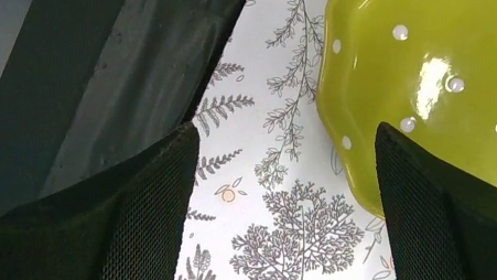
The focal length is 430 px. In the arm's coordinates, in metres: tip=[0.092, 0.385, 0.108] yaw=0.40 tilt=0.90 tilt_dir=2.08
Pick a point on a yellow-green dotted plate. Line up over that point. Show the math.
Yellow-green dotted plate: at (483, 27)
Where the gripper would land: (308, 113)
Offset right in the picture ≈ 0.088 m
Offset up in the picture ≈ 0.046 m
Picture right, in the arm's axes = (cos(yaw), sin(yaw)) = (cos(0.40), sin(0.40)) = (0.921, 0.389)
Picture up, in the arm's axes = (-sin(yaw), cos(yaw)) = (-0.389, 0.921)
Move = offset right * picture right + offset up * picture up = 0.088 * (0.921, 0.389) + 0.046 * (-0.389, 0.921) = (0.063, 0.077) m
Target = tip + move = (0.092, 0.385) + (0.063, 0.077) = (0.155, 0.462) m
Distance to move = sqrt(0.063^2 + 0.077^2) = 0.099 m
Already lined up (within 0.02 m)? 0.099 >= 0.02, so no
